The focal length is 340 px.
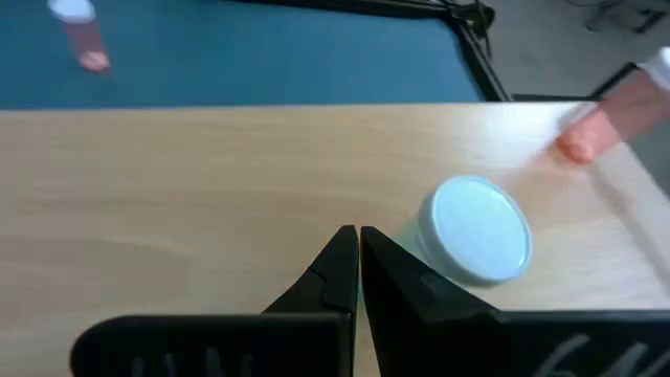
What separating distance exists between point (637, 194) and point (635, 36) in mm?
3548

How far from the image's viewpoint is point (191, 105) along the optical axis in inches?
12.90

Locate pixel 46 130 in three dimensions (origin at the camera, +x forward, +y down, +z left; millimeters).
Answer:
(127, -21, 109)

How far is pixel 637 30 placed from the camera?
273.6 cm

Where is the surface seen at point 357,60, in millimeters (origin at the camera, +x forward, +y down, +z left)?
(419, -156, -29)

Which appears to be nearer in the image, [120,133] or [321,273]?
[321,273]

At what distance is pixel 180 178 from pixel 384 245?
0.283 ft

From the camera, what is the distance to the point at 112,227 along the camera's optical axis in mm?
117

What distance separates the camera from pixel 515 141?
190mm

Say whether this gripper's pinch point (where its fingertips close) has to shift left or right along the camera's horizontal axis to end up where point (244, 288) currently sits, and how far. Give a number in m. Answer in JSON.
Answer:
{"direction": "left", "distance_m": 0.042}

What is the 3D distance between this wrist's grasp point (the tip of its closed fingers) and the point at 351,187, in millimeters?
44

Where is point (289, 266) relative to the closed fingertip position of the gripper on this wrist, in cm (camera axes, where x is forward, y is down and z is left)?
(1.7, 1.1, 2.7)

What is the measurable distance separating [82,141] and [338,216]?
0.103 m

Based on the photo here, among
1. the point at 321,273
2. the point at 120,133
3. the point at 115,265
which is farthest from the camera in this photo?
the point at 120,133

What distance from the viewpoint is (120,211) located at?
0.120m

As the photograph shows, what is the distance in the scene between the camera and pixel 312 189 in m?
0.144

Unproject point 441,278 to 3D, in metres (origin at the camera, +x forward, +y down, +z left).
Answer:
(0.072, 0.019, -0.023)

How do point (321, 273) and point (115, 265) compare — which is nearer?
point (321, 273)

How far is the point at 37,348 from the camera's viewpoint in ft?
0.317

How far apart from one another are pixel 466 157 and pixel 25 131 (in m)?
0.190

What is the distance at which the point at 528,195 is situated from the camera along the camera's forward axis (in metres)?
0.174

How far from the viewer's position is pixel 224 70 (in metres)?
0.359

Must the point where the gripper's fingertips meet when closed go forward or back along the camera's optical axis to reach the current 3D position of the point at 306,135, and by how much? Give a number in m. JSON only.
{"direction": "forward", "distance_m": 0.047}

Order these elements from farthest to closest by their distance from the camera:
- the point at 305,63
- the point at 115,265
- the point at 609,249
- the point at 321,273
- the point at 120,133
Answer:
the point at 305,63 > the point at 609,249 > the point at 120,133 > the point at 115,265 > the point at 321,273

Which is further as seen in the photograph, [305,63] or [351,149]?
[305,63]

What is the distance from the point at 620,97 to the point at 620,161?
64 millimetres

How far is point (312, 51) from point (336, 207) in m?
0.315
